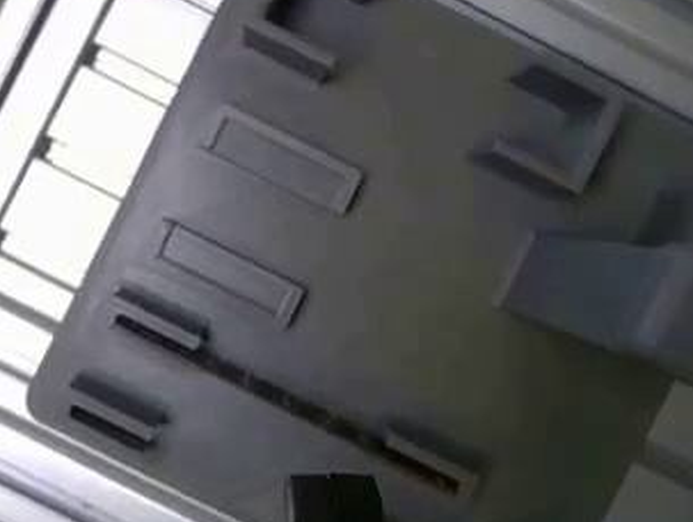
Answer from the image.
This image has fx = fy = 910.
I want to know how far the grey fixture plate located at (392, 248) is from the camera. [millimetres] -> Close to 340 mm.
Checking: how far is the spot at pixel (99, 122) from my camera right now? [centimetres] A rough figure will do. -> 33 cm from the camera.
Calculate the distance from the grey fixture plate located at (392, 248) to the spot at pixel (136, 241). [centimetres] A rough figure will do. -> 9 cm or so.
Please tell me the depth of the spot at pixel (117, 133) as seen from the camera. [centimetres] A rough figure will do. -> 33 cm, roughly.
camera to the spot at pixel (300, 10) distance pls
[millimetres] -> It's 331 mm away.
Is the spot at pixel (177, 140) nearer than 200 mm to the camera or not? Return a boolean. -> false
